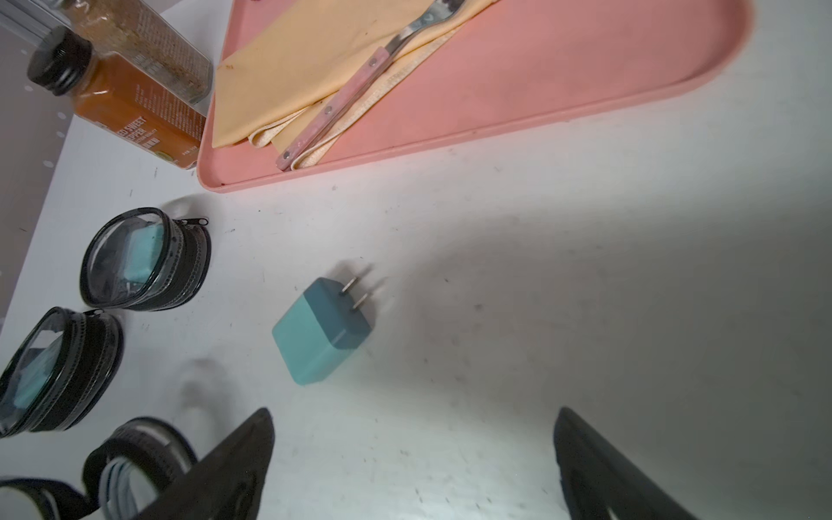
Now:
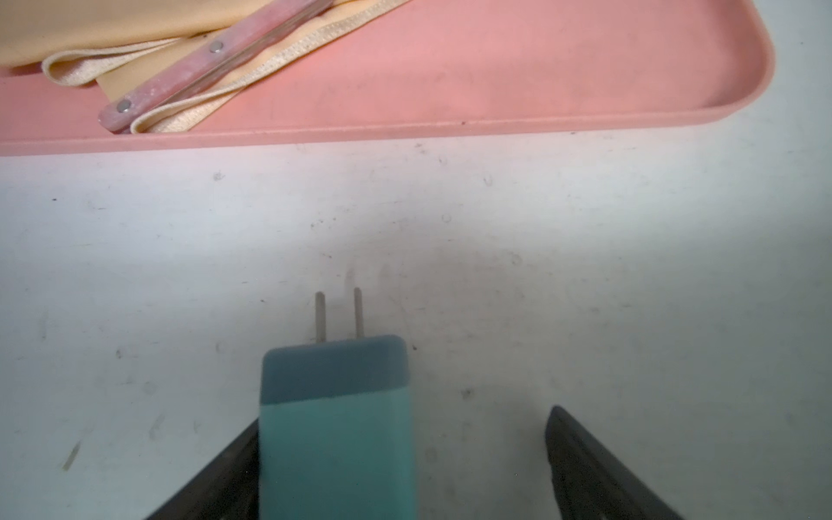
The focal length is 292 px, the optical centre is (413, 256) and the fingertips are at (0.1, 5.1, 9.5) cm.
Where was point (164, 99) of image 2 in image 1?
[304, 147]
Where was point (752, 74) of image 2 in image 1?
[732, 38]
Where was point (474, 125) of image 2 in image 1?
[483, 132]
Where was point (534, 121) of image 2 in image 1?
[531, 120]
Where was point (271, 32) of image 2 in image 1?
[357, 92]
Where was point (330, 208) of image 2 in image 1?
[395, 204]
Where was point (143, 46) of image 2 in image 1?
[291, 116]
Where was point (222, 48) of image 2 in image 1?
[331, 110]
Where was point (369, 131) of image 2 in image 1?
[416, 147]
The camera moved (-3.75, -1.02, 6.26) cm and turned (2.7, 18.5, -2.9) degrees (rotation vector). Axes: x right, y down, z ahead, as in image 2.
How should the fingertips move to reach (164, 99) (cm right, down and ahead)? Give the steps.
Same point in image 1: (304, 147)
Lens distortion: small
With the camera's turn undone = (304, 147) rotated by (-2.7, -18.5, 2.9) degrees = (188, 134)
Shift in y = 134 − 99 = 35 px
Pixels from centre = 134 − 256 = -122 px
Depth = (focal length × move down − pixels from centre × move ahead) ÷ shift = (292 × (-1.02) − (-122) × 6.26) ÷ 35 = (-297.84 − (-763.72)) ÷ 35 = 465.88 ÷ 35 = 13.3 cm
Right of the camera ≈ -11.4 cm
Down from the camera ≈ -6.7 cm
Offset = (right, down, depth) − fingertips = (-11.4, -6.7, 13.3) − (0.1, 5.1, 9.5) = (-11.5, -11.8, 3.8) cm
Between the fingers? no
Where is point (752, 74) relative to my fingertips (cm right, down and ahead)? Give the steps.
Same point in image 1: (732, 38)
Lens distortion: small
With the camera's turn undone = (732, 38) rotated by (-2.7, -18.5, 2.9) degrees = (577, 115)
Shift in x = 577 − 752 = -175 px
Pixels from centre = 577 − 413 = 164 px
Depth = (focal length × move right − pixels from centre × move ahead) ÷ shift = (292 × (-3.75) − 164 × 6.26) ÷ (-175) = (-1095 − 1026.64) ÷ (-175) = -2121.64 ÷ (-175) = 12.1 cm
Right of the camera ≈ 14.1 cm
Down from the camera ≈ -7.0 cm
Offset = (right, down, depth) − fingertips = (14.1, -7.0, 12.1) − (0.1, 5.1, 9.5) = (14.0, -12.1, 2.6) cm
Between the fingers? no
